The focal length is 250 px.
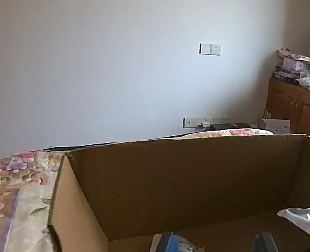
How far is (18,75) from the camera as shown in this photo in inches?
64.09

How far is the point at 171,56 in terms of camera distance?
182.8 cm

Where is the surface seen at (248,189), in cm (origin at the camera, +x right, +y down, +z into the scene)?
(12.0, 8.1, 30.0)

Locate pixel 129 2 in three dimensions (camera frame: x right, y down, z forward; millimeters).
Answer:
(-222, -872, 1631)

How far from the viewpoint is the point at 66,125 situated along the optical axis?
183.9cm

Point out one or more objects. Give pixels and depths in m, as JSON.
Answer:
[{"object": "open cardboard box", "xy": [186, 174], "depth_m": 0.276}, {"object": "floral quilt", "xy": [11, 199], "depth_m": 0.734}]

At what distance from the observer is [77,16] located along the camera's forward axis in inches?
62.65

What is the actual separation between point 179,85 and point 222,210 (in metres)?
1.671

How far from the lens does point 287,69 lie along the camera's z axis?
1.828m

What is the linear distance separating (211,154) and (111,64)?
1.609 m

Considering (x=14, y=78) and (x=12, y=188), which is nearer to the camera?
(x=12, y=188)

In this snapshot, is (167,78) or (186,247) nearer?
(186,247)

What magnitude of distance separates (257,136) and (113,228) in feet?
0.673

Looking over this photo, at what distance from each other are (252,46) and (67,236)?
6.786ft

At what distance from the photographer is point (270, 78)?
201.3 cm

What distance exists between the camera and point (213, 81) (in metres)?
1.953

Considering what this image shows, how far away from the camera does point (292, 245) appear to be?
255mm

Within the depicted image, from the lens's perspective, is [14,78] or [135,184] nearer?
[135,184]
